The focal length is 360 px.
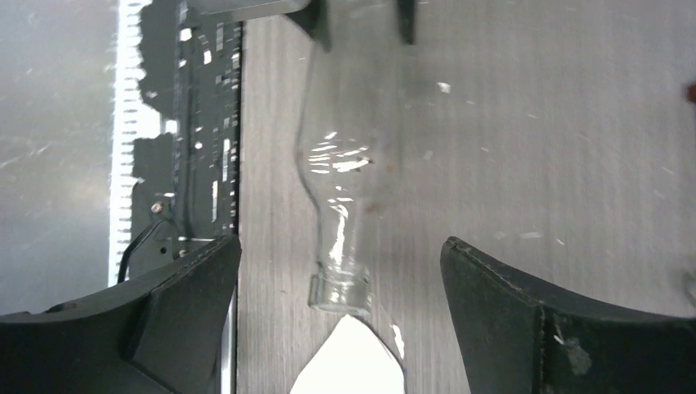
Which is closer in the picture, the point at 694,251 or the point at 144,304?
the point at 144,304

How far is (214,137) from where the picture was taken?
34.5 centimetres

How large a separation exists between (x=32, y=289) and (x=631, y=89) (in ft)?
1.974

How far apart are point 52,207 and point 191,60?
207mm

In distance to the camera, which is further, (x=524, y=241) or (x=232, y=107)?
(x=232, y=107)

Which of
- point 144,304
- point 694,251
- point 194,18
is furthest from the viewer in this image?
point 194,18

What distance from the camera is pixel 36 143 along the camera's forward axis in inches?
14.28

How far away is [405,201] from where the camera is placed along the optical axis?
323 millimetres

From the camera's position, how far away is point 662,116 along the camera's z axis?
30.3cm

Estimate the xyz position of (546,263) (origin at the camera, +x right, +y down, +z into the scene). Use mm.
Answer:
(177, 54, 308)

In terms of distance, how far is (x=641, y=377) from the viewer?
53 millimetres

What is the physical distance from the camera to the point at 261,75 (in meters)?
0.344

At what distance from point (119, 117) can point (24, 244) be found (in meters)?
0.163

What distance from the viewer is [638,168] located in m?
0.303

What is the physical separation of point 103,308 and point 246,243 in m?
0.268

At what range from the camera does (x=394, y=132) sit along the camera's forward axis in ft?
1.067

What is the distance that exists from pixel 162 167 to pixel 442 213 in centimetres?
27.1

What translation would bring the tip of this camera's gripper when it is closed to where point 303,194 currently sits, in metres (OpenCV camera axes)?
(-0.035, -0.024, 0.184)

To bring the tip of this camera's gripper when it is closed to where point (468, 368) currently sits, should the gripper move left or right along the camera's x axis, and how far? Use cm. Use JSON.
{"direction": "right", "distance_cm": 4.5}

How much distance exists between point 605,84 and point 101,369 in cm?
39.1

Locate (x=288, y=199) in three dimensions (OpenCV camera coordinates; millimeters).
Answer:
(-52, -1, 335)

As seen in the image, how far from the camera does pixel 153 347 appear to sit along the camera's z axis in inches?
3.32

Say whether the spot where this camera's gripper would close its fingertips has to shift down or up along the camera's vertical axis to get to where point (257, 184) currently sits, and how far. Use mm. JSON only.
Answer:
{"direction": "up", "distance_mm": 34}

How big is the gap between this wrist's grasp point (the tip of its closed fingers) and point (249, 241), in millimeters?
208

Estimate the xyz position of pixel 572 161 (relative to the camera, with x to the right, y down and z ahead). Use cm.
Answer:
(20.1, -3.5, 30.9)

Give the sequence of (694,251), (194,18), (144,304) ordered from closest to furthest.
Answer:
(144,304) < (694,251) < (194,18)
